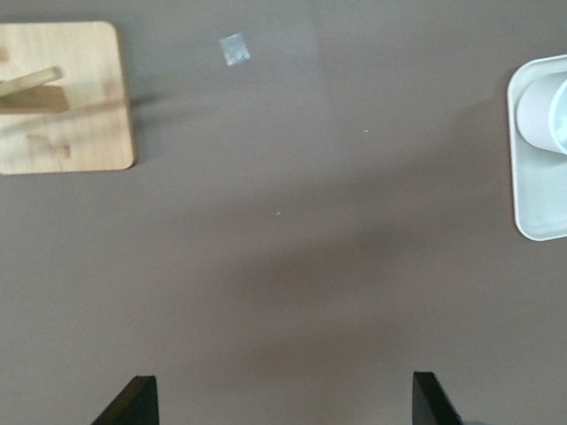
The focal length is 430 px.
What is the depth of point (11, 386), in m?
0.572
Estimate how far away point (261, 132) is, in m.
0.505
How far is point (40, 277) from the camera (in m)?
0.536
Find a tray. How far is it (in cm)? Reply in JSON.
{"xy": [565, 197], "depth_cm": 54.1}
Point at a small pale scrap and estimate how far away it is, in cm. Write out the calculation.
Position in the image: (233, 45)
Edges: (230, 35), (239, 63)
Apparent span = sqrt((239 - 230)**2 + (63 - 35)**2) = 29 px
Real span ~ 3.1 cm
Depth = focal length * real span / apparent span = 430 * 3.1 / 29 = 46.0 cm
